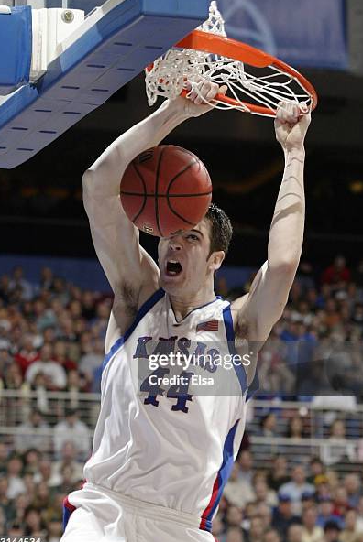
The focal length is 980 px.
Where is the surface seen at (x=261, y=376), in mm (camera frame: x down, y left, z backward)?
(1193, -904, -11052)

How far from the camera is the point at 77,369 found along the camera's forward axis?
37.7 feet

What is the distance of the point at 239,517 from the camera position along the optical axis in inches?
377

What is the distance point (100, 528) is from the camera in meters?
3.60

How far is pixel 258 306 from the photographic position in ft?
12.3

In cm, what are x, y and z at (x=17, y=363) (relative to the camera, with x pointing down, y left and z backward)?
(105, 185, -1107)

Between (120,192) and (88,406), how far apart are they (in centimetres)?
741

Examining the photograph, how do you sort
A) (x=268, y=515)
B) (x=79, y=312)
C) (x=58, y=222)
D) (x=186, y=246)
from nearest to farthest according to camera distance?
1. (x=186, y=246)
2. (x=268, y=515)
3. (x=79, y=312)
4. (x=58, y=222)

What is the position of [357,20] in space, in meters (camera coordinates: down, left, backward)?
(-3.05, -2.15, -11.96)

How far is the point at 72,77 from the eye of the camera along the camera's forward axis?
128 inches

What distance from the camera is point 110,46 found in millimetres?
3037

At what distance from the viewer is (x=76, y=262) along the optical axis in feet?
49.7

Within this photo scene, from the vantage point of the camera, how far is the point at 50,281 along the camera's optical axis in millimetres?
13669

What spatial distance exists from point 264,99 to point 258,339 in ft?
3.55

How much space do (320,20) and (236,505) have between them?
229 inches

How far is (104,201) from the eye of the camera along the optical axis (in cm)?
382

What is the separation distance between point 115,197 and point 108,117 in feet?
36.7

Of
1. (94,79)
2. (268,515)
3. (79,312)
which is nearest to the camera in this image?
(94,79)

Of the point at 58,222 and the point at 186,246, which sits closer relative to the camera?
the point at 186,246

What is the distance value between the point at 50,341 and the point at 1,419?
1.33m

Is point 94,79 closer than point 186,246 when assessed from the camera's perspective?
Yes

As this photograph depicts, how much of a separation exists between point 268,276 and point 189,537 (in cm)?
102
